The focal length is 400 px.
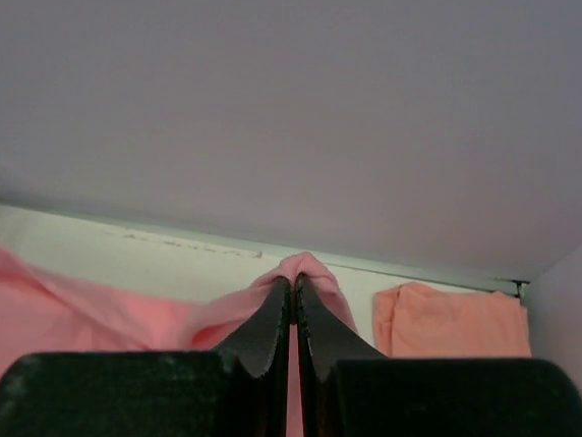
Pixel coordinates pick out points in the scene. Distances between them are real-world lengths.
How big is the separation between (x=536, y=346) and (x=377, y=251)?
0.310 metres

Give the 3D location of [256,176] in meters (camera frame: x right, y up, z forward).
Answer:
(-0.049, 0.060, 0.582)

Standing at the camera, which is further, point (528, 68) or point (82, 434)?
point (528, 68)

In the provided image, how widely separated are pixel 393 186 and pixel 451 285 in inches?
10.18

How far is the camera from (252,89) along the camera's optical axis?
457 millimetres

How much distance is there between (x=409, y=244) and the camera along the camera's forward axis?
665 millimetres

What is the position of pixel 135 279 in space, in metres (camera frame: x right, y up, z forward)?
(-0.258, -0.102, 0.667)

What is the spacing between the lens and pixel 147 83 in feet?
1.560

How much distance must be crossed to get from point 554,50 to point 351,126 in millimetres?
212

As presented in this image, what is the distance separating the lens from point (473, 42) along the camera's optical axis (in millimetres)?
372

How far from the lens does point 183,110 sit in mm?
501

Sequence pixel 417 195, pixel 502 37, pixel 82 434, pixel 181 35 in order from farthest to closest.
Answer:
1. pixel 417 195
2. pixel 181 35
3. pixel 502 37
4. pixel 82 434

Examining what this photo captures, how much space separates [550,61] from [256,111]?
309mm

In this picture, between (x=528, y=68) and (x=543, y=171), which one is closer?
(x=528, y=68)

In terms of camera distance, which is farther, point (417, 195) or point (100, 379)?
point (417, 195)

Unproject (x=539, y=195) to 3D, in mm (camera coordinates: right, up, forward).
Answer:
(330, 31, 521)

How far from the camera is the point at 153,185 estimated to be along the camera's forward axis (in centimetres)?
64.2

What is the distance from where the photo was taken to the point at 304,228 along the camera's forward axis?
2.204 ft

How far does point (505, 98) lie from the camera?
41.4 cm

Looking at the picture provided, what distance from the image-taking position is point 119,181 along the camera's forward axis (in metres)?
0.646

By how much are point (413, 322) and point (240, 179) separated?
0.343m

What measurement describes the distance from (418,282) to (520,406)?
0.674 metres

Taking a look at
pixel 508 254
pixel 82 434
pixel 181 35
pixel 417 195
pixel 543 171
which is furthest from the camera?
pixel 508 254
